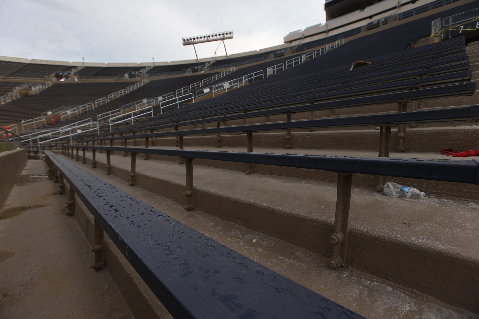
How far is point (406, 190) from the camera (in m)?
1.107
